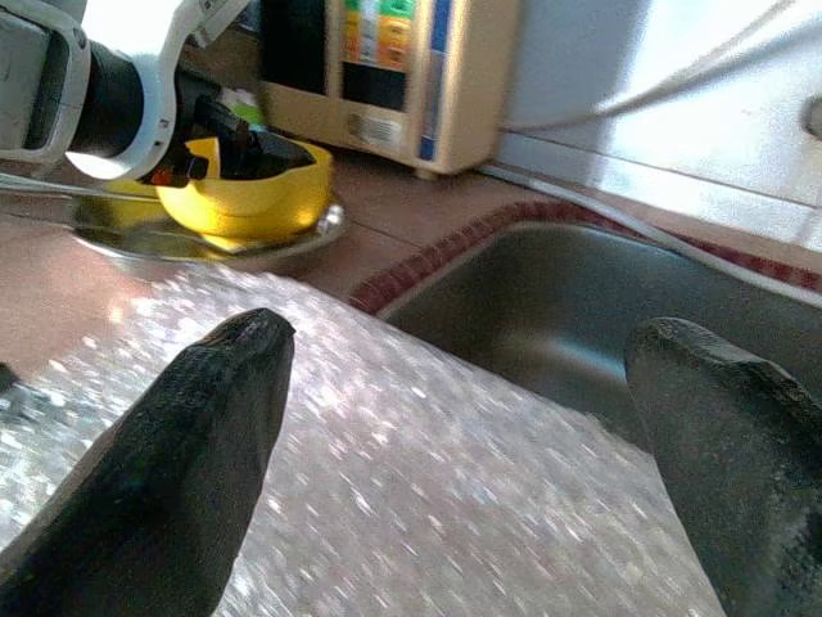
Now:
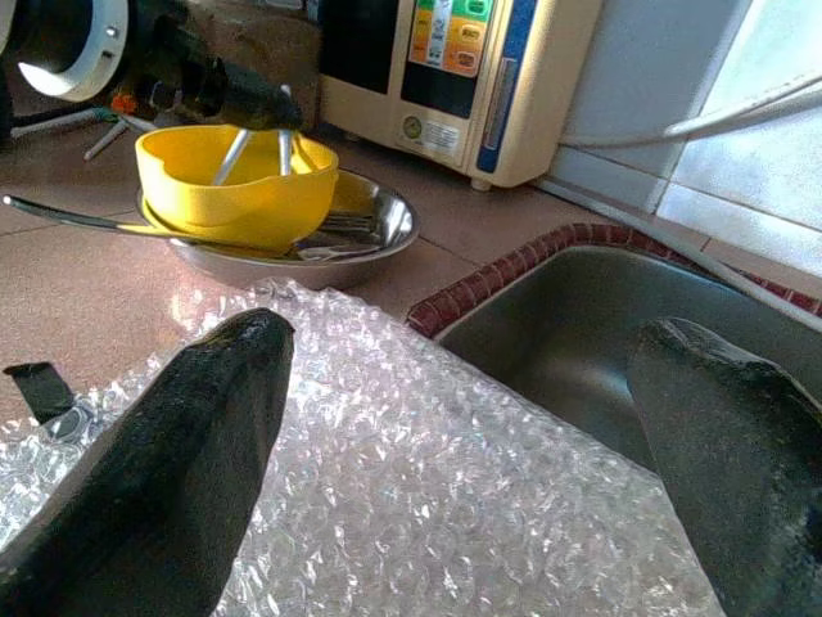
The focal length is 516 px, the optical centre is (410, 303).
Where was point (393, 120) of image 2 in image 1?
[335, 119]
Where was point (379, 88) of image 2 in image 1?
[318, 89]
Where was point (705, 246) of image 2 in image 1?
[644, 214]
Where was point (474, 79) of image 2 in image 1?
[407, 73]
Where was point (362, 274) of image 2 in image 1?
[300, 259]
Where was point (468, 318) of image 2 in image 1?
[410, 294]
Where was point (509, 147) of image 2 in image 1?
[446, 135]
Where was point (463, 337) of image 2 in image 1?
[406, 313]
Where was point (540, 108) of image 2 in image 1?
[470, 95]
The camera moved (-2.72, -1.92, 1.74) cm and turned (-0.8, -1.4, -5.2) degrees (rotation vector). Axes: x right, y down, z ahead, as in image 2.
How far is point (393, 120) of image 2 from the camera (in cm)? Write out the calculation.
Match in image 1: (335, 119)
Lens distortion: small
Without the rotation = (335, 119) rotated by (0.8, 1.4, 5.2) degrees = (365, 106)
Shift in x = 365 - 393 = -28 px
Pixels from centre = 365 - 410 = -45 px
Depth = (focal length · move right - pixels from centre · move ahead) / shift = (516 · (-2.72) - (-45) · 1.74) / (-28) = (-1403.52 - (-78.3)) / (-28) = -1325.22 / (-28) = 47.3 cm
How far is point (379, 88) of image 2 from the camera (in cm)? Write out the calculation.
Match in image 1: (318, 89)
Lens distortion: small
Without the rotation = (318, 89) rotated by (0.8, 1.4, 5.2) degrees = (351, 74)
Shift in x = 351 - 379 = -28 px
Pixels from centre = 351 - 410 = -59 px
Depth = (focal length · move right - pixels from centre · move ahead) / shift = (516 · (-2.72) - (-59) · 1.74) / (-28) = (-1403.52 - (-102.66)) / (-28) = -1300.86 / (-28) = 46.5 cm
